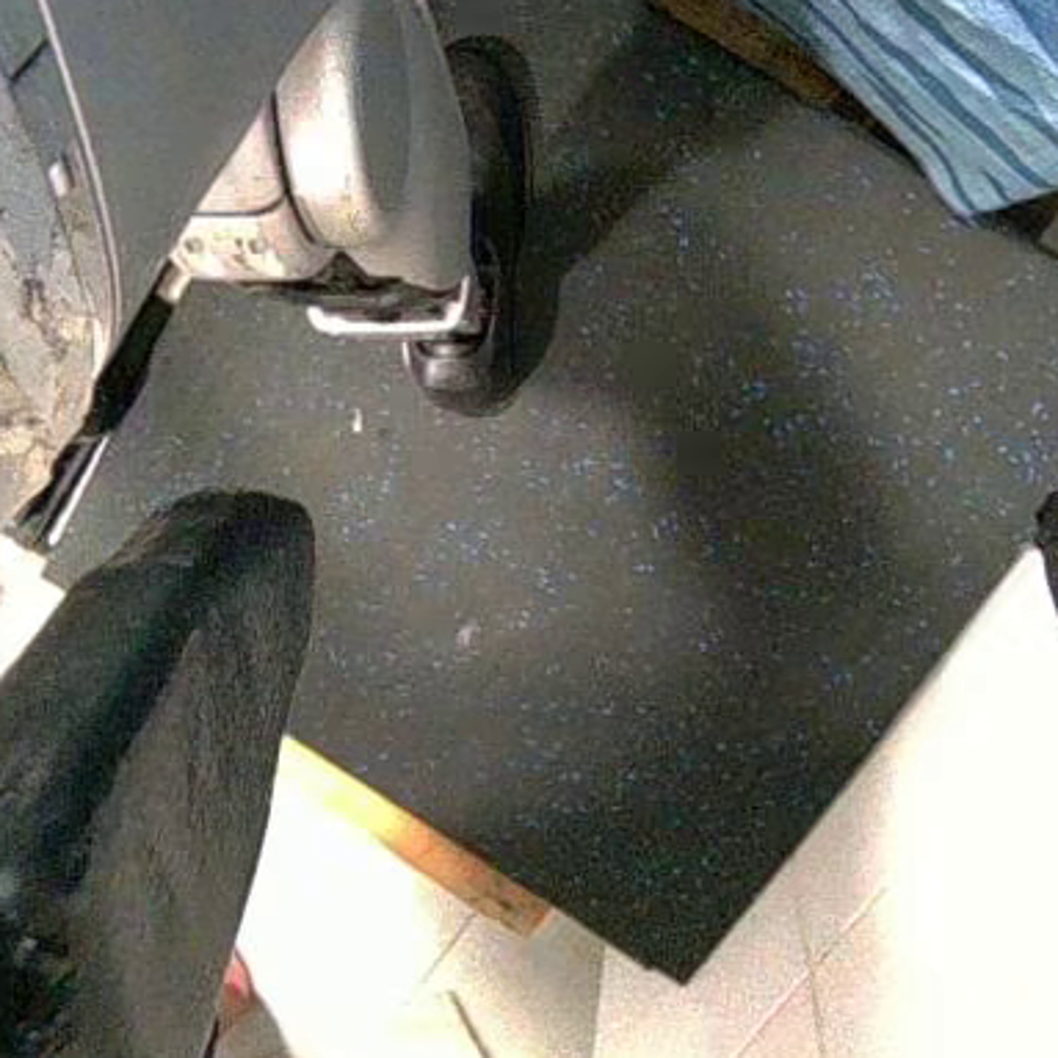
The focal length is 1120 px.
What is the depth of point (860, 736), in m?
0.643
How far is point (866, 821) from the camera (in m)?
0.609
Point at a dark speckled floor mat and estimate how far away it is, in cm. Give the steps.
Position in the image: (769, 462)
Edges: (346, 771), (775, 89)
Size in pixels = √((775 - 346)² + (771 - 89)²) = 806 px
Actual size ≈ 47.4 cm
Depth = focal length × actual size / size in pixels = 1120 × 47.4 / 806 = 65.9 cm
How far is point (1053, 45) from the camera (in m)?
0.330
